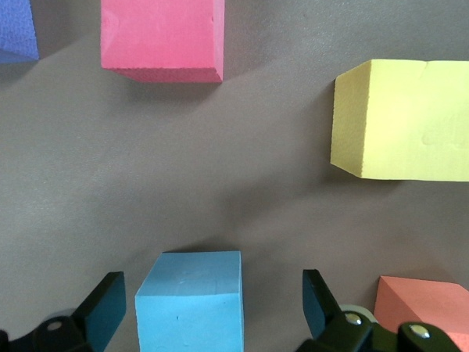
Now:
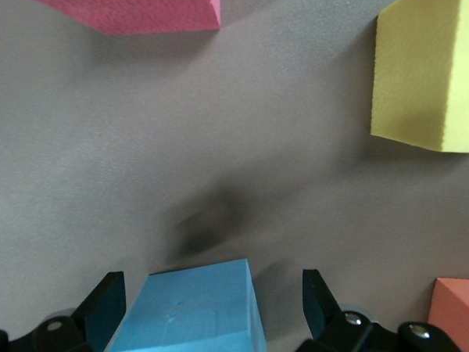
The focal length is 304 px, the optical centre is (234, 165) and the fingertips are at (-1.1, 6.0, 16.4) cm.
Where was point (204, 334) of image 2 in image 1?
[207, 292]
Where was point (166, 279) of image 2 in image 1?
[176, 257]
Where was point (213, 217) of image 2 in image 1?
[212, 219]
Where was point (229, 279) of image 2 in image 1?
[226, 262]
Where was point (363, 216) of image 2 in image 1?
[324, 224]
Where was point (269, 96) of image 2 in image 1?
[256, 132]
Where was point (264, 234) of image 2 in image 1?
[250, 234]
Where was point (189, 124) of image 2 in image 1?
[196, 149]
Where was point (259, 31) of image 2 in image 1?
[251, 85]
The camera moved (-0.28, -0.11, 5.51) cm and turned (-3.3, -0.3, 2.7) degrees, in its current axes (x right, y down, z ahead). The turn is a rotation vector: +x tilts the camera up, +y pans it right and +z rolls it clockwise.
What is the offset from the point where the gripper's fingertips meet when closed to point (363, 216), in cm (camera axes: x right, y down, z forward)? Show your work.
Same point in image 1: (324, 224)
Lens distortion: small
Without the rotation = (324, 224) rotated by (3.3, 0.3, -2.7) degrees = (327, 202)
Shift in x = 327 − 363 = -36 px
Pixels from centre = 327 − 234 = 93 px
Depth = (focal length × move right − pixels from centre × move ahead) ÷ shift = (304 × (-0.28) − 93 × 5.51) ÷ (-36) = (-85.12 − 512.43) ÷ (-36) = -597.55 ÷ (-36) = 16.6 cm
Right of the camera ≈ 7.2 cm
Down from the camera ≈ 2.8 cm
From the fingertips = (right, down, depth) − fingertips = (7.2, 2.8, 16.6) − (-1.1, 6.0, 16.4) = (8.3, -3.2, 0.2) cm
Between the fingers? no
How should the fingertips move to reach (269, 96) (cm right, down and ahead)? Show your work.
Same point in image 1: (256, 132)
Lens distortion: small
Without the rotation = (256, 132) rotated by (3.3, 0.3, -2.7) degrees = (256, 113)
Shift in y = 113 − 96 = 17 px
Pixels from centre = 113 − 165 = -52 px
Depth = (focal length × move down − pixels from centre × move ahead) ÷ shift = (304 × (-0.11) − (-52) × 5.51) ÷ 17 = (-33.44 − (-286.52)) ÷ 17 = 253.08 ÷ 17 = 14.9 cm
Right of the camera = (x − centre x) × depth ÷ focal length = (269 − 234) × 14.9 ÷ 304 = 1.7 cm
Down from the camera = (y − centre y) × depth ÷ focal length = (96 − 165) × 14.9 ÷ 304 = -3.4 cm
From the fingertips = (right, down, depth) − fingertips = (1.7, -3.4, 14.9) − (-1.1, 6.0, 16.4) = (2.8, -9.4, -1.5) cm
Between the fingers? no
